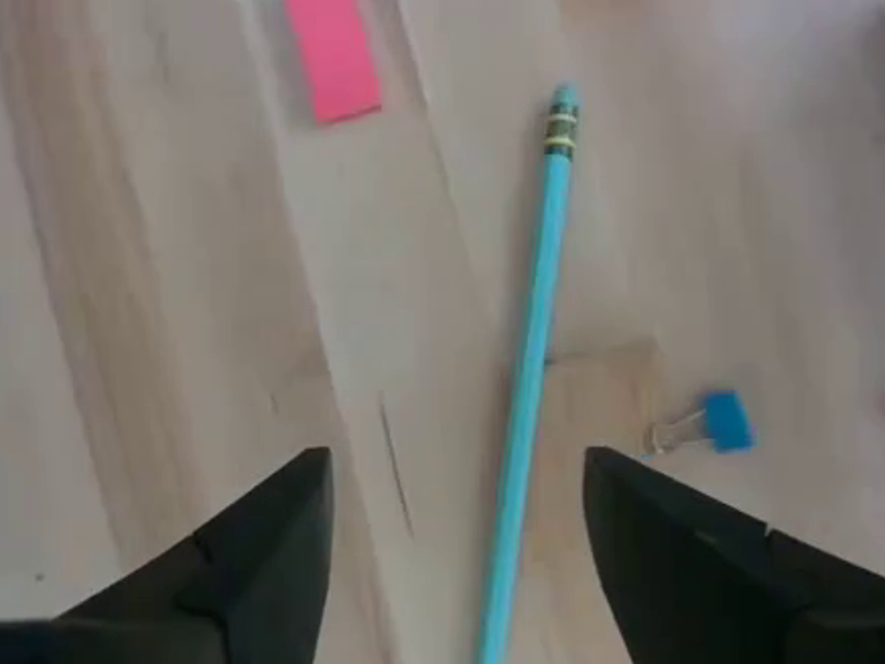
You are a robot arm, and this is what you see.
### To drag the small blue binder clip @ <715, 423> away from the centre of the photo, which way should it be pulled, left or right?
right

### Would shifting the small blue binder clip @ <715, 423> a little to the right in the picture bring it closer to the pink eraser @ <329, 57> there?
no

